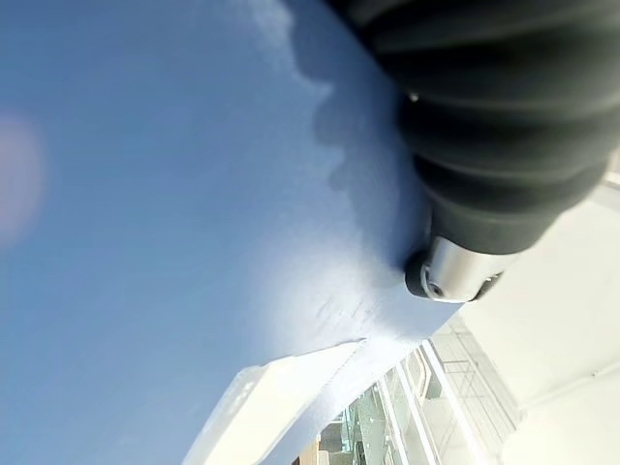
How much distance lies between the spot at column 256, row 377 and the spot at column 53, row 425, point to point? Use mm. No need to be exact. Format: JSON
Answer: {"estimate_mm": 58}
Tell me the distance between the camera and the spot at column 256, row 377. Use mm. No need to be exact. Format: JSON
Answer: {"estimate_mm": 113}
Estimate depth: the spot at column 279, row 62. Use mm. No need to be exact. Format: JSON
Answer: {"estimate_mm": 56}
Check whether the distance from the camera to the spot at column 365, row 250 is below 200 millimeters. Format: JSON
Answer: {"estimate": true}
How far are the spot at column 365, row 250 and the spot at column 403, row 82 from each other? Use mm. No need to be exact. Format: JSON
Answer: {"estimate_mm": 48}
